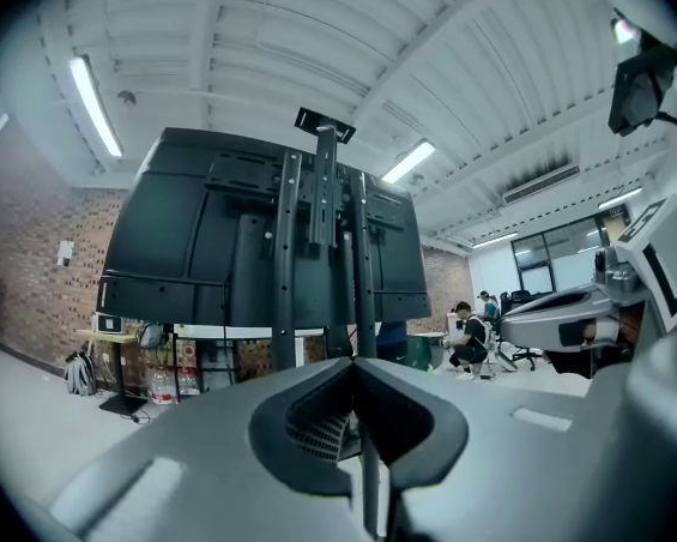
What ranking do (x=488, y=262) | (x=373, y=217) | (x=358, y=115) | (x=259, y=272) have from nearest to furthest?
(x=259, y=272), (x=373, y=217), (x=358, y=115), (x=488, y=262)

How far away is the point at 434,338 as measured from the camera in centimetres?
240.4

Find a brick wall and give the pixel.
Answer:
(26, 264)

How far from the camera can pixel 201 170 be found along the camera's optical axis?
1.490 ft

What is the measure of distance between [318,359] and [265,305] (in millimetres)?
2110

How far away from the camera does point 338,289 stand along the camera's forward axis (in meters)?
0.53

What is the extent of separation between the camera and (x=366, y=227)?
49.5cm

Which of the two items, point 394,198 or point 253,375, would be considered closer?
point 394,198

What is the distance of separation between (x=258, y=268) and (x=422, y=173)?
2699 millimetres

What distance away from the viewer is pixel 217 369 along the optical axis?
1610 millimetres

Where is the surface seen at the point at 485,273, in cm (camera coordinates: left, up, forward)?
(-414.1, -8.9, 420.6)

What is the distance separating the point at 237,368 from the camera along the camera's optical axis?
5.743ft

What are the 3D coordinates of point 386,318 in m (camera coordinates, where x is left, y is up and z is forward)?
(-0.159, -0.159, 0.581)

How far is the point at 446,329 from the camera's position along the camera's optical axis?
363.4 centimetres

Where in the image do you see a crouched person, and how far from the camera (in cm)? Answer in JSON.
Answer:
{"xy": [470, 338], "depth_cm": 189.5}

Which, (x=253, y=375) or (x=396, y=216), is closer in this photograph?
(x=396, y=216)

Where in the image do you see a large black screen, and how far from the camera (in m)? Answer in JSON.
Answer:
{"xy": [183, 228], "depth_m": 0.409}

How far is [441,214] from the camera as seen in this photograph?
10.716 ft

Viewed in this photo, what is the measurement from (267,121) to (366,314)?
7.058ft

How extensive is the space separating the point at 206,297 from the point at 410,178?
226.9 cm
